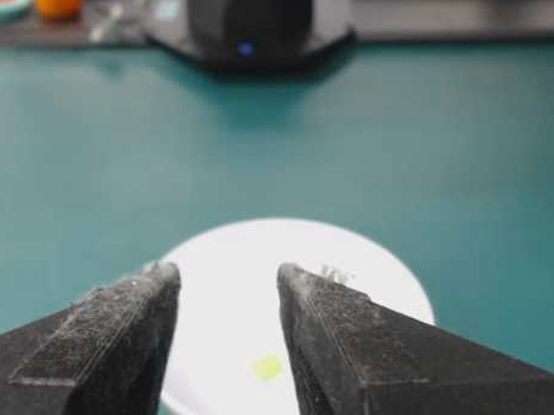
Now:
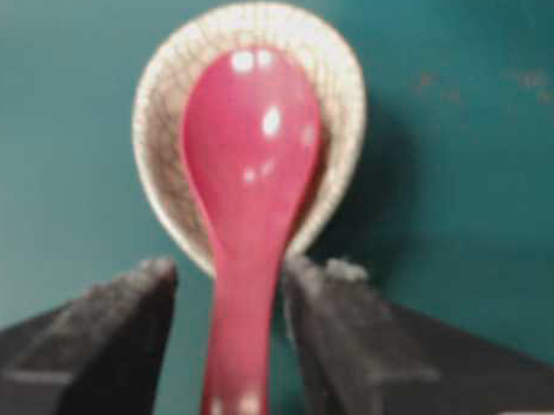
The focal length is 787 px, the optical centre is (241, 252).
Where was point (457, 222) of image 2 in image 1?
out of view
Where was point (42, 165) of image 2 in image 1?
out of view
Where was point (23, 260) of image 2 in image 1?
out of view
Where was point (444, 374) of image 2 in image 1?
on the gripper
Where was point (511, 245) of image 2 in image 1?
out of view
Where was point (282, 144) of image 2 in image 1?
out of view
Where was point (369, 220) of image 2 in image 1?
out of view
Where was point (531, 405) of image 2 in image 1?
on the gripper
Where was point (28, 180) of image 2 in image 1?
out of view
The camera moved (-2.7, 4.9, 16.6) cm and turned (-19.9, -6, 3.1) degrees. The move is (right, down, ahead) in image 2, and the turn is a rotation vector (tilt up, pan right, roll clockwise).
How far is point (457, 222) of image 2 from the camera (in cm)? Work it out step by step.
In image 1: out of view, so can't triangulate
Depth by eye ≈ 21.8 cm
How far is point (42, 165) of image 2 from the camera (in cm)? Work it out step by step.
In image 1: out of view, so can't triangulate
Depth by eye ≈ 24.7 cm
